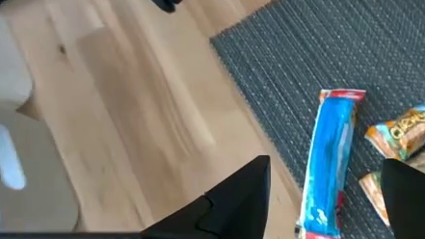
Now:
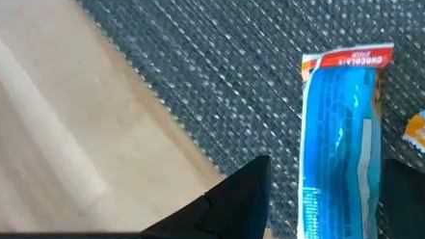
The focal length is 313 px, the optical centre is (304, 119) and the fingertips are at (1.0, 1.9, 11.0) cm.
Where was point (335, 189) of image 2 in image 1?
[326, 154]
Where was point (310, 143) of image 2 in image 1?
[318, 132]
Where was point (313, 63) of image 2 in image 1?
[326, 94]
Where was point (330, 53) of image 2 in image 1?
[335, 90]
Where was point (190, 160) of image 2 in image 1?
[256, 133]
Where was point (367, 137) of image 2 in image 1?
[345, 132]
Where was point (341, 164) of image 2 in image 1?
[331, 142]
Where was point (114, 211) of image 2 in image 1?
[216, 154]
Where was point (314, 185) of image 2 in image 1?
[317, 150]
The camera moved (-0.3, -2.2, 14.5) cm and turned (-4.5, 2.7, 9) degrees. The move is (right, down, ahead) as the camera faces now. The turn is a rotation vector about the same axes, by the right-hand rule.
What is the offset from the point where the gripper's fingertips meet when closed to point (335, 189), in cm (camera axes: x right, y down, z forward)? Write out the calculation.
In image 1: (326, 154)
Lens distortion: small
Without the rotation = (326, 154) rotated by (4.5, -2.7, -9) degrees = (314, 127)
Parallax in y = 127 - 189 = -62 px
Pixels from centre = 127 - 119 = 8 px
Depth = (focal length × move down - pixels from centre × move ahead) / parallax = (313 × (-2.2) - 8 × 14.5) / (-62) = (-688.6 - 116) / (-62) = -804.6 / (-62) = 13.0 cm
Right of the camera = (x - centre x) × depth / focal length = (335 - 304) × 13.0 / 313 = 1.3 cm
Down from the camera = (y - centre y) × depth / focal length = (189 - 119) × 13.0 / 313 = 2.9 cm
From the fingertips = (right, down, depth) - fingertips = (1.3, 2.9, 13.0) - (1.0, 1.9, 11.0) = (0.3, 1.0, 2.0) cm
Would the fingertips close on that exact spot? no
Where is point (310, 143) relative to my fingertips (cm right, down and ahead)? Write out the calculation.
In image 1: (318, 132)
Lens distortion: small
Without the rotation = (318, 132) rotated by (4.5, -2.7, -9) degrees = (303, 106)
Parallax in y = 106 - 143 = -37 px
Pixels from centre = 106 - 119 = -13 px
Depth = (focal length × move down - pixels from centre × move ahead) / parallax = (313 × (-2.2) - (-13) × 14.5) / (-37) = (-688.6 - (-188.5)) / (-37) = -500.1 / (-37) = 13.5 cm
Right of the camera = (x - centre x) × depth / focal length = (310 - 304) × 13.5 / 313 = 0.3 cm
Down from the camera = (y - centre y) × depth / focal length = (143 - 119) × 13.5 / 313 = 1.0 cm
From the fingertips = (right, down, depth) - fingertips = (0.3, 1.0, 13.5) - (1.0, 1.9, 11.0) = (-0.7, -0.9, 2.5) cm
Would the fingertips close on that exact spot? no
